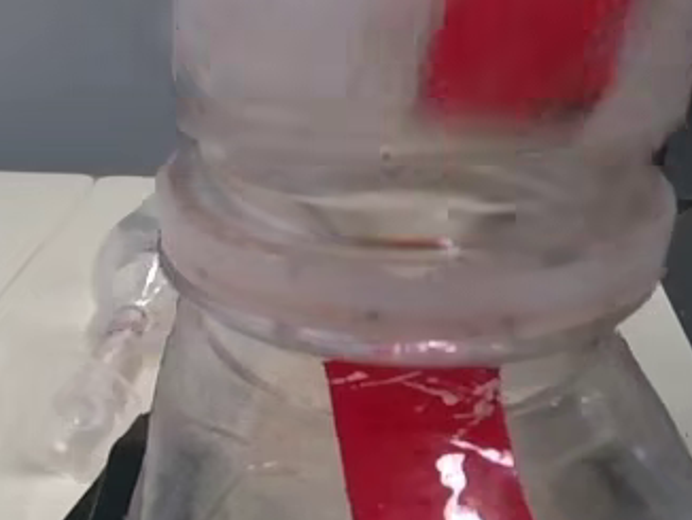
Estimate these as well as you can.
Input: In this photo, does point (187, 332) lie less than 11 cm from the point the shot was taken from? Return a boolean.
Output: True
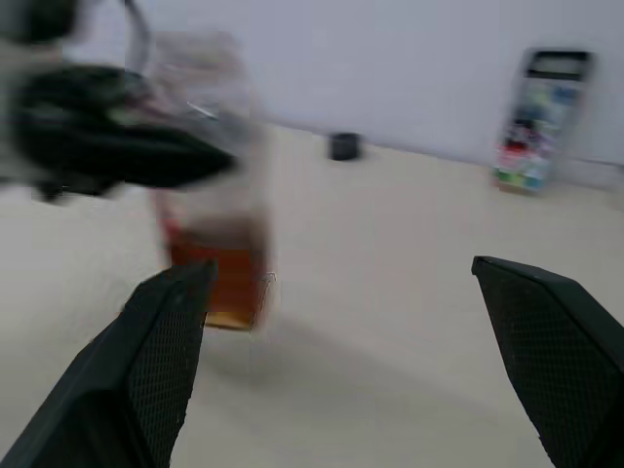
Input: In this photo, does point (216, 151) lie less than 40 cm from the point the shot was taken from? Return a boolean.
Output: True
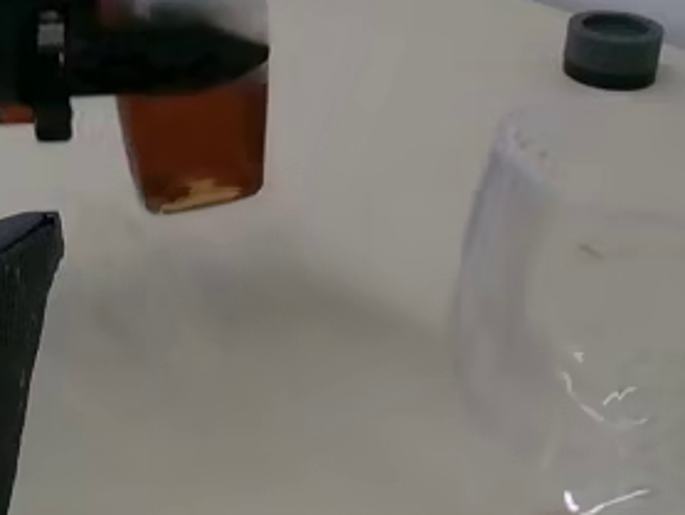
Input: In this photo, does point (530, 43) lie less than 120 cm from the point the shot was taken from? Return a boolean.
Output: True
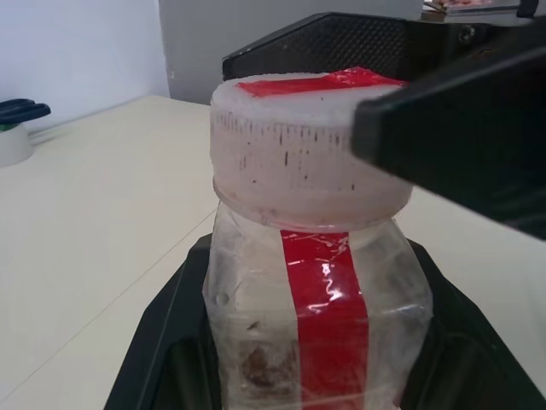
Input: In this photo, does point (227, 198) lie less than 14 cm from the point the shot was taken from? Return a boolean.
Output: True
